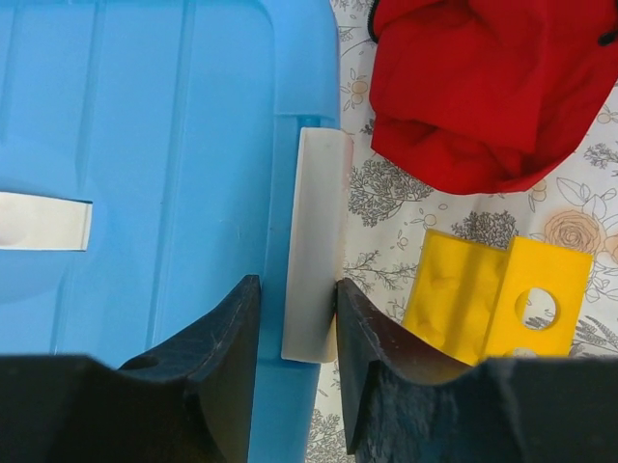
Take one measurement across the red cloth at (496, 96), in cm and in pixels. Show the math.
True span ≈ 15.0 cm
Opposite edges: (370, 96), (606, 96)
Span in the image = 606 − 370 = 236 px
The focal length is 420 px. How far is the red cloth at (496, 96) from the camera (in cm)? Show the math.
Distance from the camera = focal length × true span ÷ span in the image = 420 × 15.0 ÷ 236 = 26.7 cm
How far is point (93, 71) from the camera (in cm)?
17.2
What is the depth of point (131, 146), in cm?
16.7
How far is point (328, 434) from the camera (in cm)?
31.4
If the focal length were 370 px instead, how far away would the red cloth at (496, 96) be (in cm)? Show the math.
Distance from the camera = focal length × true span ÷ span in the image = 370 × 15.0 ÷ 236 = 23.5 cm
